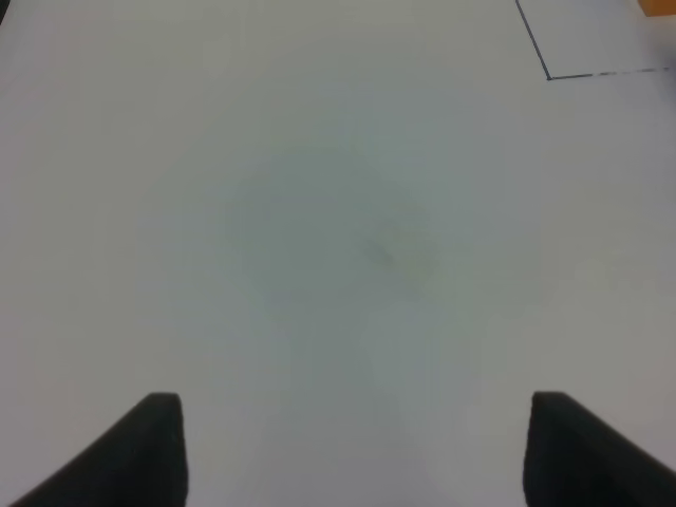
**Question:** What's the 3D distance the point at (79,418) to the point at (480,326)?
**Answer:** About 22.9 centimetres, straight-line.

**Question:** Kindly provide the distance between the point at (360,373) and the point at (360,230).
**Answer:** That's roughly 10.0 centimetres.

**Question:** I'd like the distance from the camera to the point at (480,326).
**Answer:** Around 37.6 centimetres.

